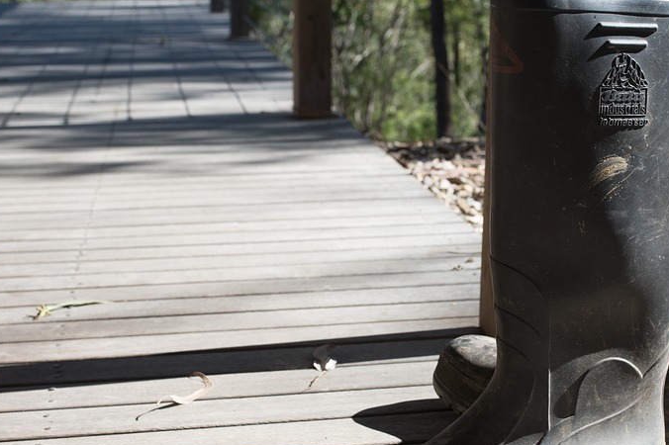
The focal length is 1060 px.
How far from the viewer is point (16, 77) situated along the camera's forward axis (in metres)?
5.44

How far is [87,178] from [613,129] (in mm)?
2407

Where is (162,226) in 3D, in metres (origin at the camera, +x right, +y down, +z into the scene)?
(-0.44, 0.01, 2.77)

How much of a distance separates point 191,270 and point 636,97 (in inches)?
55.8

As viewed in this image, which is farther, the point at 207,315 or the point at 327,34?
the point at 327,34

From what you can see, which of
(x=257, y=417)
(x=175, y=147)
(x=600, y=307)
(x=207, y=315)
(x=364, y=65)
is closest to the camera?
(x=600, y=307)

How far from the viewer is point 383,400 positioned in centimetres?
170

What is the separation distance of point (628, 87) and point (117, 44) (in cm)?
622

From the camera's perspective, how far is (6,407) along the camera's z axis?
1699mm

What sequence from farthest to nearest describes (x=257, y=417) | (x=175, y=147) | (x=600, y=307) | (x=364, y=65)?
(x=364, y=65)
(x=175, y=147)
(x=257, y=417)
(x=600, y=307)

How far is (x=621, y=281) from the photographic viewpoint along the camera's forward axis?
3.96ft

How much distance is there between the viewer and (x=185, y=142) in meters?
3.85

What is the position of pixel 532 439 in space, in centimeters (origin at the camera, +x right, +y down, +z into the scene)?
(23, 25, 123)

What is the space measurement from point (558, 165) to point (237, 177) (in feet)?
7.35

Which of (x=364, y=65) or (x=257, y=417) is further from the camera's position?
(x=364, y=65)

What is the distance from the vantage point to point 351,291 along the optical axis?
225 cm

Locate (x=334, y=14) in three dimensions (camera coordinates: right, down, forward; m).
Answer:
(0.01, -2.17, 11.10)

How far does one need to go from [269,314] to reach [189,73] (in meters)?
3.67

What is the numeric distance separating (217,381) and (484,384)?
50 centimetres

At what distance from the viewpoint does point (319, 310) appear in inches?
83.8

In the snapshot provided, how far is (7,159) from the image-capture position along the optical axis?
3581 mm

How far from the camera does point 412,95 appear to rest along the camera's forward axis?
52.4 ft

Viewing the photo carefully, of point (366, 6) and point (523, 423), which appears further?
point (366, 6)
